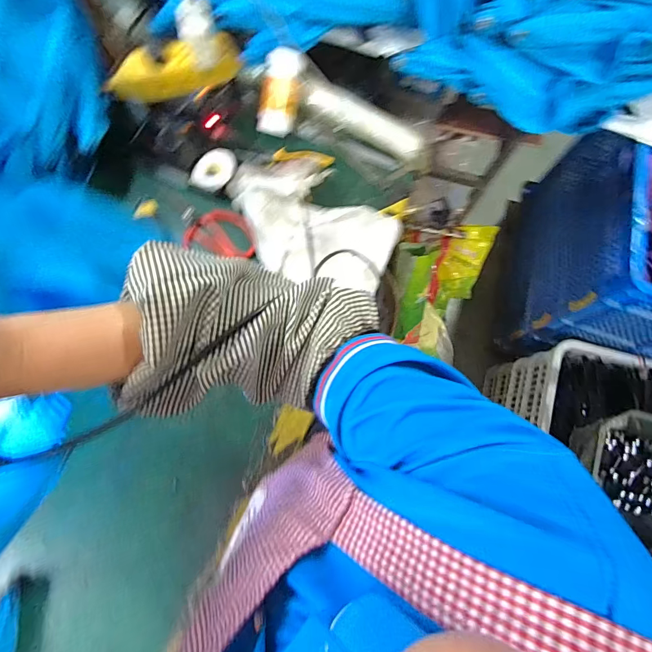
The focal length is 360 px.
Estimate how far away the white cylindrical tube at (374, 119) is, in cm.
59.3
